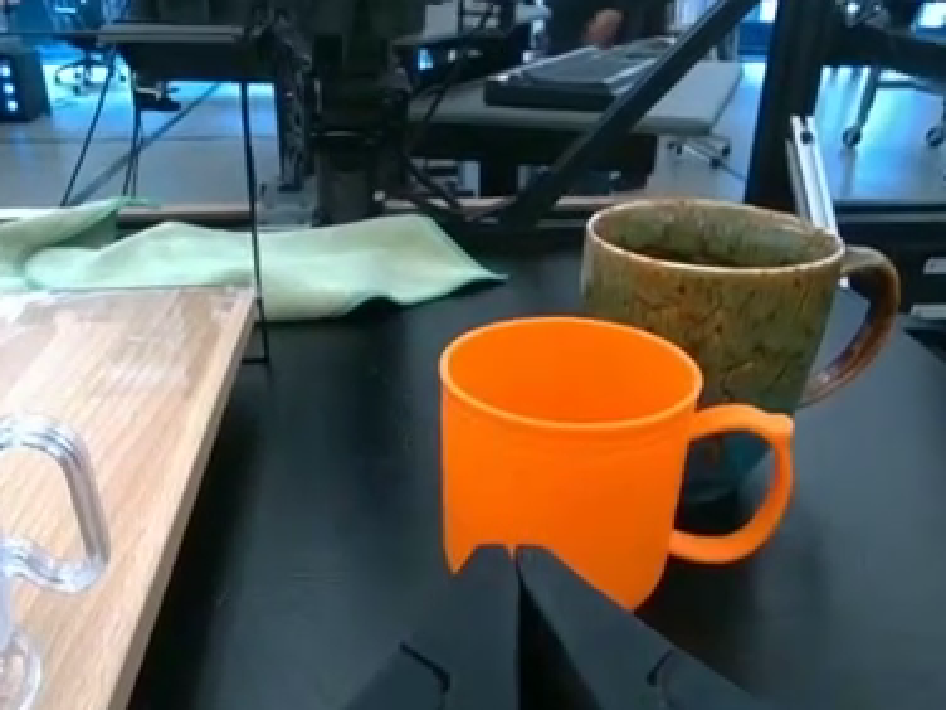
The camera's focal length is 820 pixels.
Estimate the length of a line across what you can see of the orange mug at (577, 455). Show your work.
Real size ≈ 12.3 cm
Opposite edges: (440, 426), (789, 502)
Size in the image = √((789 − 440)² + (502 − 426)²) = 357 px
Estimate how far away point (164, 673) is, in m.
0.271
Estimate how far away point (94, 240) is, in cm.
61.9
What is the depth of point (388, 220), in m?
0.615
